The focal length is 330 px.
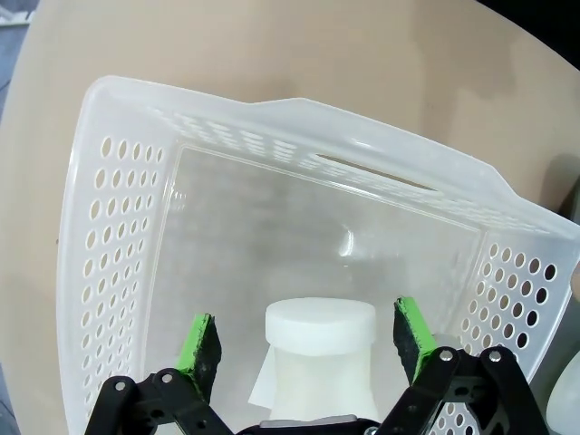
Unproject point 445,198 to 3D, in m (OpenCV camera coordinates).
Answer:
(0.064, -0.015, 0.131)

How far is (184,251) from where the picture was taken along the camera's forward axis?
17.3 centimetres

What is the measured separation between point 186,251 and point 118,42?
131mm

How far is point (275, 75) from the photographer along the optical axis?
159 millimetres

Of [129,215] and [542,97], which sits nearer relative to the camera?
[129,215]

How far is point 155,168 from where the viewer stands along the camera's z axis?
0.484 feet

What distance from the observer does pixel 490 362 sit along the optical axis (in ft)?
0.28

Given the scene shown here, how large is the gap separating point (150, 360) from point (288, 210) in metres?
0.13

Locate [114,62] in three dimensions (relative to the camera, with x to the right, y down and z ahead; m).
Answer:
(-0.105, -0.099, 0.151)

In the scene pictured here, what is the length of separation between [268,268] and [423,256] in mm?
89

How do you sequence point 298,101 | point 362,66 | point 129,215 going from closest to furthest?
1. point 298,101
2. point 129,215
3. point 362,66

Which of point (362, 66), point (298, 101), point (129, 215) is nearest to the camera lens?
point (298, 101)

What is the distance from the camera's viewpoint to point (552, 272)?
0.404 ft

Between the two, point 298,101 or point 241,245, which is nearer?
point 298,101

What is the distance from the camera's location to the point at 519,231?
143 mm

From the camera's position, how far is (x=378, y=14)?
153 millimetres

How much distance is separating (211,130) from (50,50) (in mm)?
151

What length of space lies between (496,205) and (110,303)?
173mm

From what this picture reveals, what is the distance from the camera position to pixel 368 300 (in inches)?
7.22

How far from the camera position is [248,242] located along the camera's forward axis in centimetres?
17.4

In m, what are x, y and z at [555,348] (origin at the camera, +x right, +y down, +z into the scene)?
(0.223, 0.099, 0.205)

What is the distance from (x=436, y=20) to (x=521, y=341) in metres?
0.19
